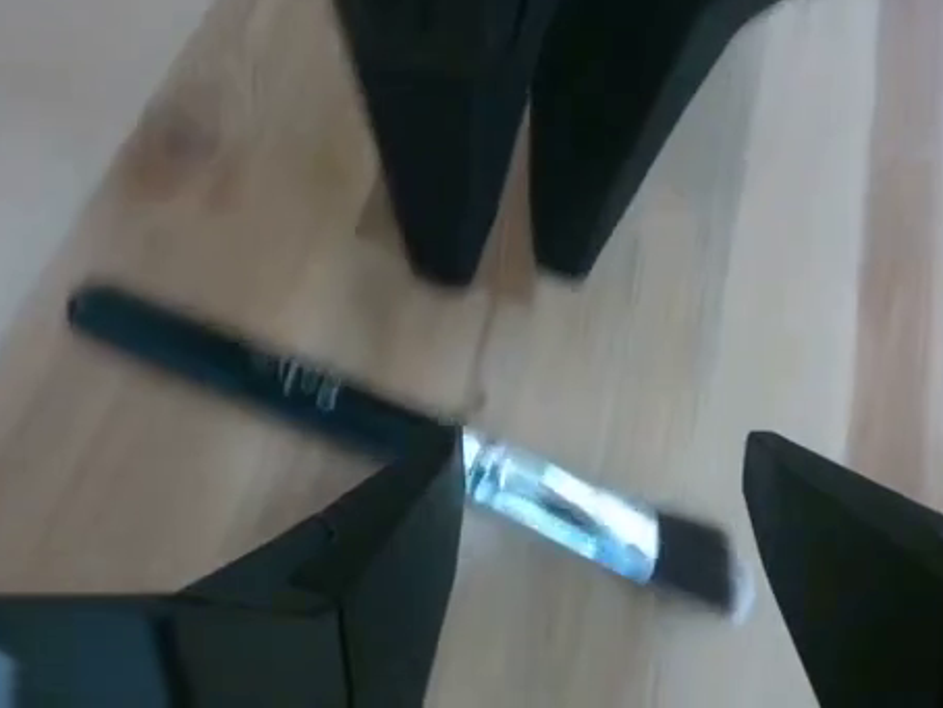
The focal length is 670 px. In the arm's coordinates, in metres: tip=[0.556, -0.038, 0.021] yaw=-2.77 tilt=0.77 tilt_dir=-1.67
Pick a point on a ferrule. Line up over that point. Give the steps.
Ferrule: at (570, 505)
Spot straight below the gripper: (538, 468)
Gap right in the image ≈ 0.006 m
Gap up in the image ≈ -0.007 m
Image right, in the arm's axes = (cos(yaw), sin(yaw)) = (cos(-2.77), sin(-2.77)) = (-0.932, -0.363)
Image up, in the arm's axes = (-sin(yaw), cos(yaw)) = (0.363, -0.932)
Move = gap right × image right + gap up × image up = 0.006 × (-0.932, -0.363) + (-0.007) × (0.363, -0.932) = (-0.008, 0.004) m
New position = tip + move = (0.556, -0.038) + (-0.008, 0.004) = (0.548, -0.034) m
Distance to move = √((-0.008)² + 0.004²) = 0.009 m
Lined up before moving (within 0.02 m)? 0.009 < 0.02, so yes
